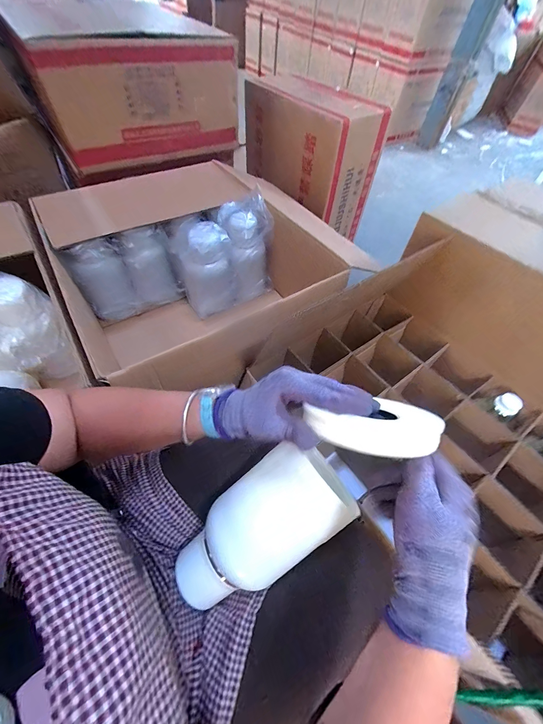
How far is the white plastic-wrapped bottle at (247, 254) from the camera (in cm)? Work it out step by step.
Edge pixels: (238, 200), (263, 294)
True size ≈ 29.3 cm
Apparent size = √((263 - 238)² + (294 - 200)²) = 97 px
Focal length ≈ 290 px
Distance from the camera = focal length × true size / apparent size = 290 × 29.3 / 97 = 87.6 cm
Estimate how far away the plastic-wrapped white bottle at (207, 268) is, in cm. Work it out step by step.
Edge pixels: (190, 217), (221, 313)
True size ≈ 28.7 cm
Apparent size = √((221 - 190)² + (313 - 217)²) = 101 px
Distance from the camera = focal length × true size / apparent size = 290 × 28.7 / 101 = 82.4 cm
